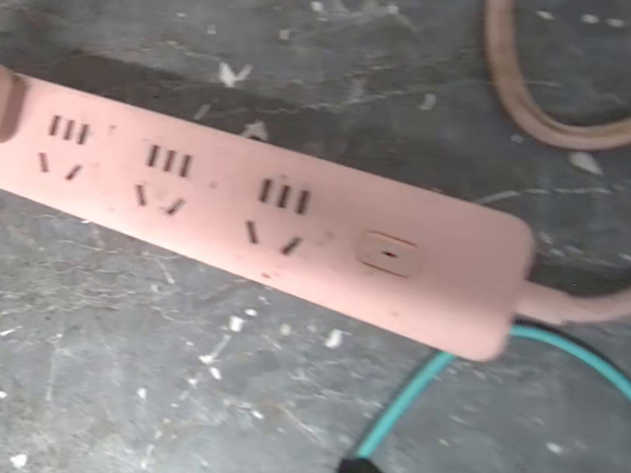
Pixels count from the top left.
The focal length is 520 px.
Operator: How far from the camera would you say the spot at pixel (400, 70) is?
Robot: 216 millimetres or so.
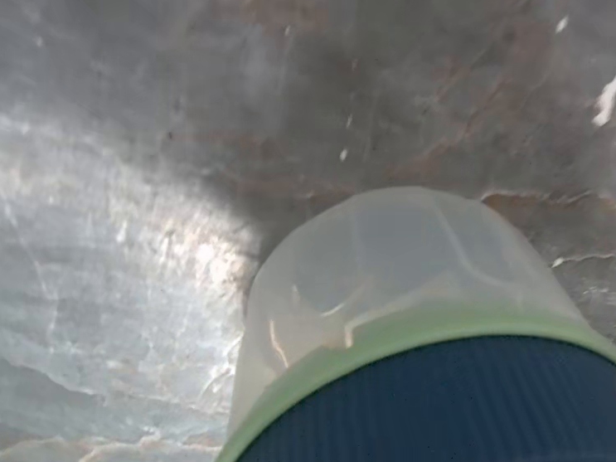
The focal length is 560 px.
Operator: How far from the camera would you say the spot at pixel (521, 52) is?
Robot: 123 millimetres or so.
